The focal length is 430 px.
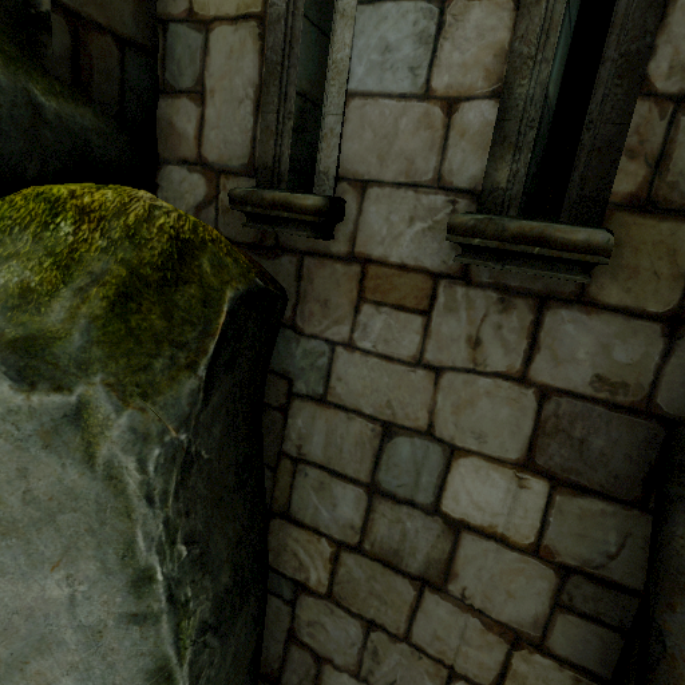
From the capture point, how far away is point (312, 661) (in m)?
1.97

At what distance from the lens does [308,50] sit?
5.96 feet

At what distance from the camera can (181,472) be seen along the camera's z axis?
1.41m

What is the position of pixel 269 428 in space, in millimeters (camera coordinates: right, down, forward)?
(-332, 407, 2007)

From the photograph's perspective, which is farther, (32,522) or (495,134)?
(495,134)

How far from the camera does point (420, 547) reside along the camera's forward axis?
1.66 metres

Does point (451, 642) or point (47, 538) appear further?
point (451, 642)

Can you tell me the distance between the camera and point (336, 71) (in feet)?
5.43

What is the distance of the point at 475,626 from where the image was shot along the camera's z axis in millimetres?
1568

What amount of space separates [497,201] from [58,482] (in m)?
1.60

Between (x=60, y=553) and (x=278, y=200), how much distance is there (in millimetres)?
1375

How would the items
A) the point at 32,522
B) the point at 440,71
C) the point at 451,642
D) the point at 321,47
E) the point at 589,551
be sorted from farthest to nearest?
the point at 321,47 → the point at 451,642 → the point at 440,71 → the point at 589,551 → the point at 32,522

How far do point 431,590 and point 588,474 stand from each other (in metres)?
0.78

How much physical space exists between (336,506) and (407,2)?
1917mm

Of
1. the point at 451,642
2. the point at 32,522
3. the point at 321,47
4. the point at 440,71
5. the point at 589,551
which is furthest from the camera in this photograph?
the point at 321,47

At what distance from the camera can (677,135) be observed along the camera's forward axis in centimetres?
117

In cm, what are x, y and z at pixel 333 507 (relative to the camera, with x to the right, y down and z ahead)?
(-3, 73, 185)

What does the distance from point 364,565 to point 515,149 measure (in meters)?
1.70

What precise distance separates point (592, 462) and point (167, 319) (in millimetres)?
1449

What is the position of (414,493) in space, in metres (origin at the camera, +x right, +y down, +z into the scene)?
(0.29, 0.61, 1.67)

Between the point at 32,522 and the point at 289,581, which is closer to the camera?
the point at 32,522

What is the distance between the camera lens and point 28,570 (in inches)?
49.9

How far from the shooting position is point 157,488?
1.34m
